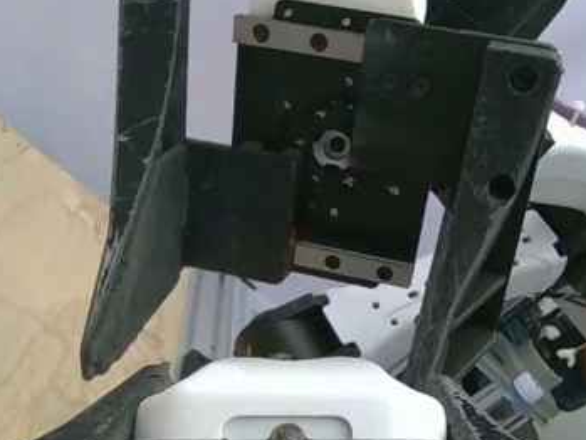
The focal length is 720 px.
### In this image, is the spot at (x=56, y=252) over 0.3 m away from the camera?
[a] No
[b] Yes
b

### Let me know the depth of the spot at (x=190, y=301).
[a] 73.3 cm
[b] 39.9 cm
a

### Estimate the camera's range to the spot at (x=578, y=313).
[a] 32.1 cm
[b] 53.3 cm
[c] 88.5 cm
c

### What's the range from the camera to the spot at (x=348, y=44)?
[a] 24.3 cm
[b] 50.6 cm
a

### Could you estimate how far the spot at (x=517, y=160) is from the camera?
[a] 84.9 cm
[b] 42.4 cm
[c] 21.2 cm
c

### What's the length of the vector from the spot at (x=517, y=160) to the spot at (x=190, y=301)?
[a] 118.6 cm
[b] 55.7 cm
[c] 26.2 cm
b

